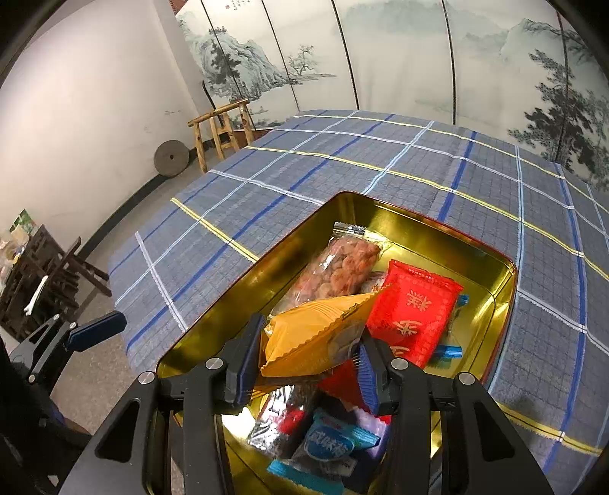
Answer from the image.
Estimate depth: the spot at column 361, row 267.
16.6 cm
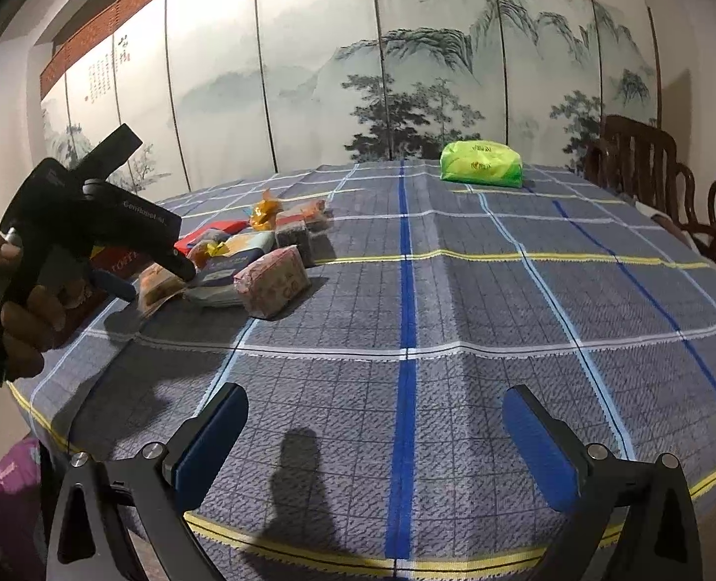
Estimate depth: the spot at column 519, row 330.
16.2 cm
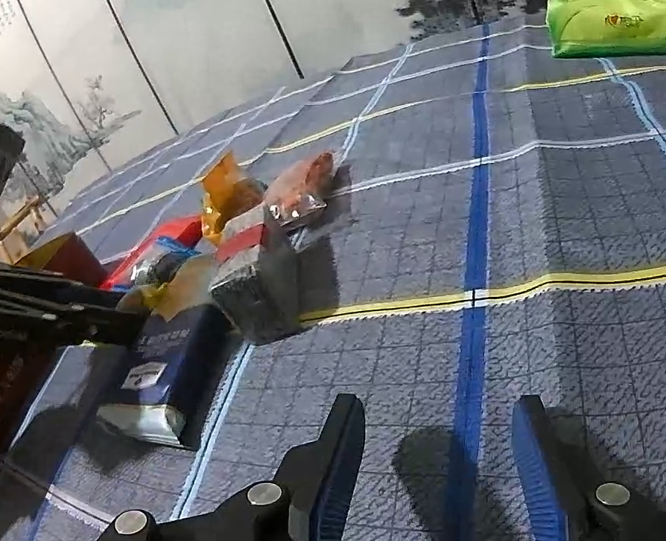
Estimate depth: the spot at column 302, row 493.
7.5 cm
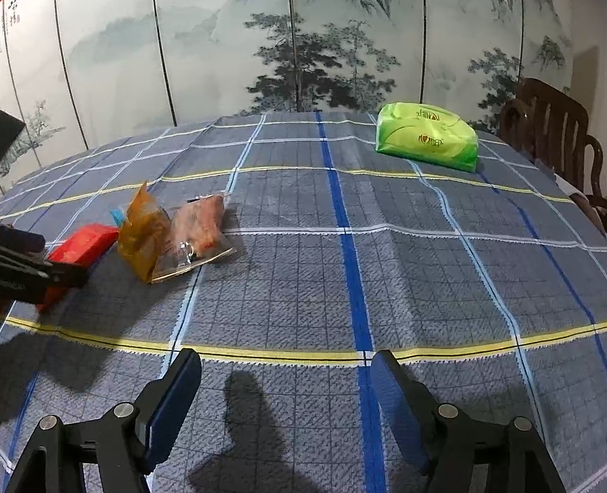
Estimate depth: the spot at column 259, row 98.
94.4 cm
